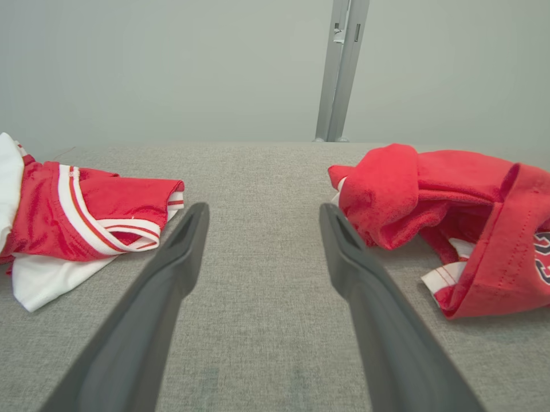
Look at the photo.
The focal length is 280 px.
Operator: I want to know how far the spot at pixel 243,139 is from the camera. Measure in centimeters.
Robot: about 71.3 cm
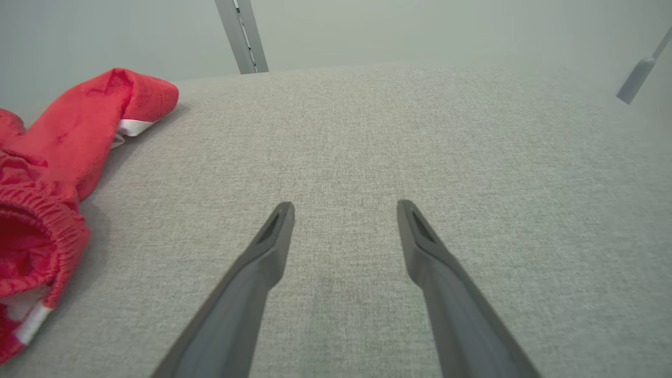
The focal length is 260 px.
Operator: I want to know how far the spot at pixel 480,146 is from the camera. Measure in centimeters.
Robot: about 20.1 cm
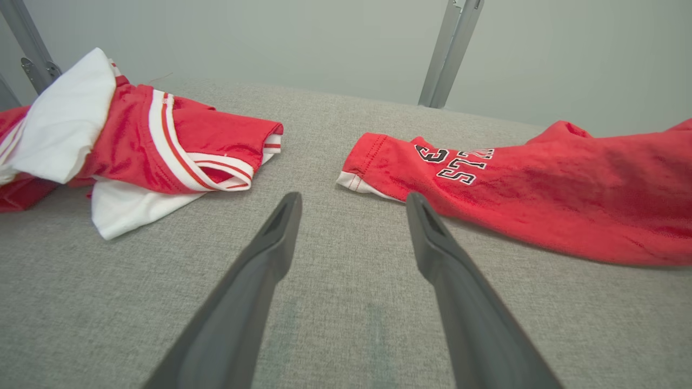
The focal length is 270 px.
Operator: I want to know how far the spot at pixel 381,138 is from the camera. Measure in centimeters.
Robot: about 21.9 cm
